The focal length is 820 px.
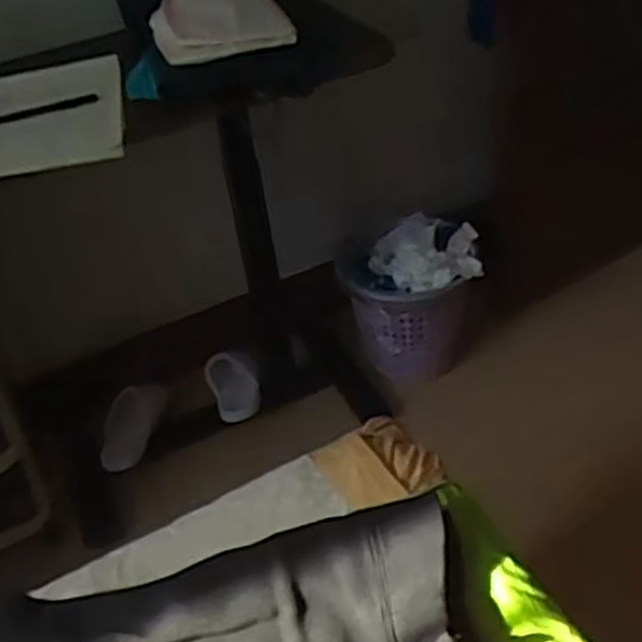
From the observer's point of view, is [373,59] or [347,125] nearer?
[373,59]

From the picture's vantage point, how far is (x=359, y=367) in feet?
6.960

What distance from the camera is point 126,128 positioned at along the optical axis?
3.626 ft

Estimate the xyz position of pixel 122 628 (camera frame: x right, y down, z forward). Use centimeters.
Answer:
(-17.3, 26.7, 72.9)

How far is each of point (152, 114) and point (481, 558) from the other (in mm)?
714

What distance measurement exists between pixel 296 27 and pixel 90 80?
1.037 feet

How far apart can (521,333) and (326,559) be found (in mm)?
1413

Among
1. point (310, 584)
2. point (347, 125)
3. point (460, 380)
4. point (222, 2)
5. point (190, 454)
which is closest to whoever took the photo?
point (310, 584)

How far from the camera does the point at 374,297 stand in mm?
1648

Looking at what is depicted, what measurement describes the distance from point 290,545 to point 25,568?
3.170ft

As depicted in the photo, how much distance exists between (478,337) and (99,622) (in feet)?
4.496

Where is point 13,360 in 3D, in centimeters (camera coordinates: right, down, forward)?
(-63.2, 8.1, 169.5)

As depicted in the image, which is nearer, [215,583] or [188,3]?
[215,583]

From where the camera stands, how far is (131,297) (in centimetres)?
170.8

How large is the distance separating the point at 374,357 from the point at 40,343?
2.303ft

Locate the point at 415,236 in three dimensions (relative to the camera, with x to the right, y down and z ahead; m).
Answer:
(0.205, -0.182, 1.754)

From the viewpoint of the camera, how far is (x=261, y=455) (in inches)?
69.92

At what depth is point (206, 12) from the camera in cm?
114.8

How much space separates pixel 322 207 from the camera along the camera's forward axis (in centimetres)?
172.8

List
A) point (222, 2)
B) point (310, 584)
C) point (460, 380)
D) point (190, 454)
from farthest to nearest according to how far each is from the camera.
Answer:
point (460, 380), point (190, 454), point (222, 2), point (310, 584)

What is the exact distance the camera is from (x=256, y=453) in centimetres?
177.0

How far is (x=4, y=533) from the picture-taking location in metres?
1.508

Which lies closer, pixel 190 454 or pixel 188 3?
pixel 188 3
